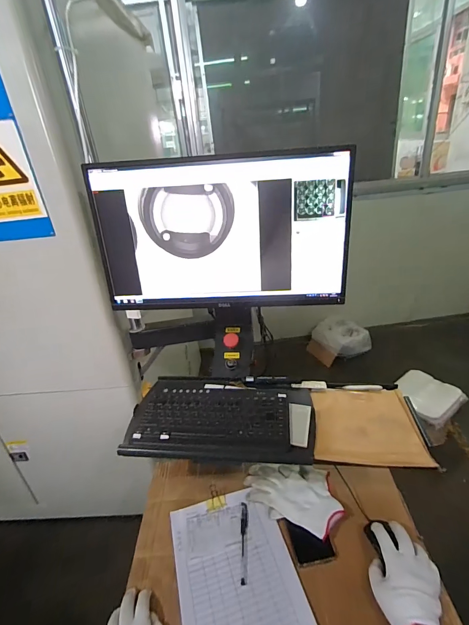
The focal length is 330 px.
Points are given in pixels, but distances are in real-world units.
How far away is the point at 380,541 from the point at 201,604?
0.332 meters

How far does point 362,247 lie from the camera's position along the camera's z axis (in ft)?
7.810

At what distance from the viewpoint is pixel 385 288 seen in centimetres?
222.1

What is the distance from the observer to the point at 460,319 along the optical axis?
7.238ft

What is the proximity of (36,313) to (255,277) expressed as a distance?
67.1 cm

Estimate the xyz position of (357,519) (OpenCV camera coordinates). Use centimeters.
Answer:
(25.1, 42.3, 66.9)

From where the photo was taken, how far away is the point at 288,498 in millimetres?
685

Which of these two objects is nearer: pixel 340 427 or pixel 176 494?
pixel 340 427

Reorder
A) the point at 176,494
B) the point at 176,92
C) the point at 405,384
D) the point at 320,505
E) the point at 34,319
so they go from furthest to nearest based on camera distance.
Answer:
the point at 176,92 → the point at 405,384 → the point at 34,319 → the point at 176,494 → the point at 320,505

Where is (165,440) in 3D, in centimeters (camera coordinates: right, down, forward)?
(-13.6, 25.2, 64.8)

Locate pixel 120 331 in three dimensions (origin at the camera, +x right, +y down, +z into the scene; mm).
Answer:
(-326, 55, 938)

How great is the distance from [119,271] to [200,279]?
186 millimetres

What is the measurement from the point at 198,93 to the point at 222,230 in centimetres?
141.9

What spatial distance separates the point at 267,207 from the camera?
67.6cm

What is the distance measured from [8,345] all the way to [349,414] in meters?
0.975

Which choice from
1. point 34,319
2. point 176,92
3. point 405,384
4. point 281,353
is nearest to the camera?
point 34,319

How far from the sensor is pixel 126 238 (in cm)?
72.2

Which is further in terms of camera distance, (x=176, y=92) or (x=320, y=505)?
(x=176, y=92)

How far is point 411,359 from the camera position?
2.231 m

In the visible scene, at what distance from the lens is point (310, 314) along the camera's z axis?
2238 millimetres

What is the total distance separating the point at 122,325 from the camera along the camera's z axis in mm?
937

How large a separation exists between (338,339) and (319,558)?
5.172 ft
